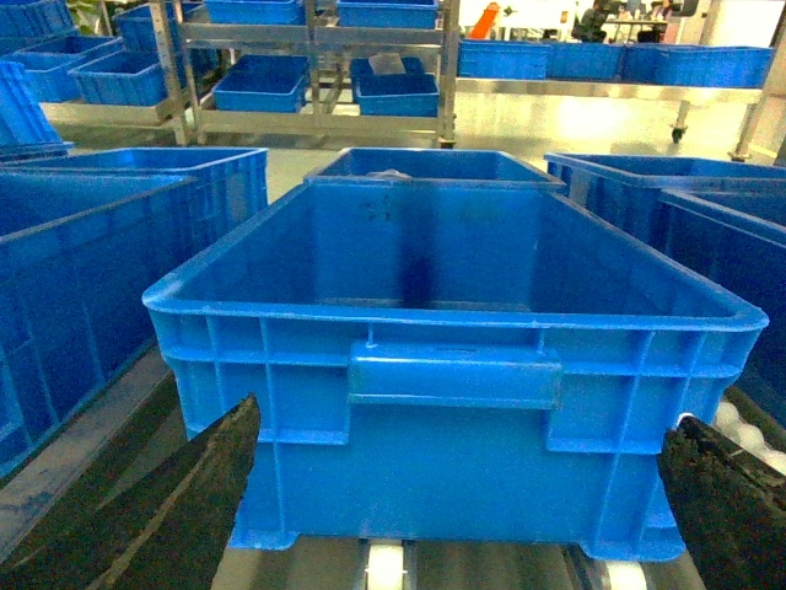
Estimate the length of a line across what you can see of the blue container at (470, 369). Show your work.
Real size ~ 29.9 cm
Opposite edges: (166, 360), (736, 378)
Size in the image = sqrt((736 - 166)**2 + (378 - 360)**2) = 570 px
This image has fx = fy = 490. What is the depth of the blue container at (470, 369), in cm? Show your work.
Distance from the camera = focal length * real size / size in the image = 490 * 29.9 / 570 = 25.7 cm
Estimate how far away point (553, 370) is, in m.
0.236
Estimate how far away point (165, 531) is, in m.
0.071
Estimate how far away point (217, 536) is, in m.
0.087
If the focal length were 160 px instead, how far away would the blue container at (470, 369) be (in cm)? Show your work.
Distance from the camera = focal length * real size / size in the image = 160 * 29.9 / 570 = 8.4 cm
